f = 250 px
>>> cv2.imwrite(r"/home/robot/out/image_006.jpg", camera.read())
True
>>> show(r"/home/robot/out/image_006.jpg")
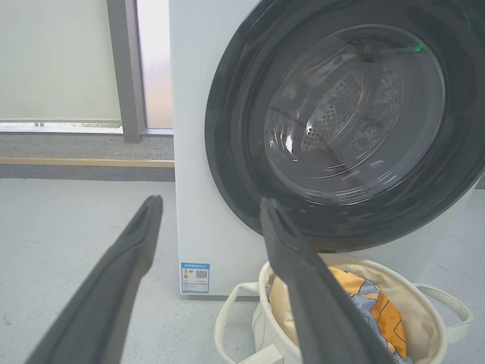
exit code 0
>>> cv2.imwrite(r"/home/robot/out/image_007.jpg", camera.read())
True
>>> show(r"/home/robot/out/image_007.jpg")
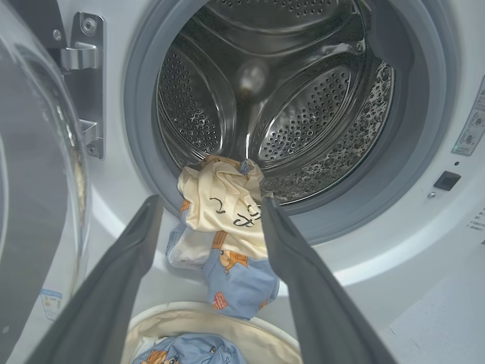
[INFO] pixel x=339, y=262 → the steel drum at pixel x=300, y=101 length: 38.7 cm
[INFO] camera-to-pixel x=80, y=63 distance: 19.2 cm
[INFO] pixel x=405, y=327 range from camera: 75.3 cm
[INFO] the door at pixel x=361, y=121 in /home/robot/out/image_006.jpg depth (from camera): 48.5 cm
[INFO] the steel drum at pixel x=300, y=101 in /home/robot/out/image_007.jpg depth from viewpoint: 61.3 cm
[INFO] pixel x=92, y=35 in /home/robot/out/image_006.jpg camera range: 111.4 cm
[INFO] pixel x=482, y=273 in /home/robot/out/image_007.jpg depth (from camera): 109.5 cm
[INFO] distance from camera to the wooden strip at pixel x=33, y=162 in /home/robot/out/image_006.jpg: 113.8 cm
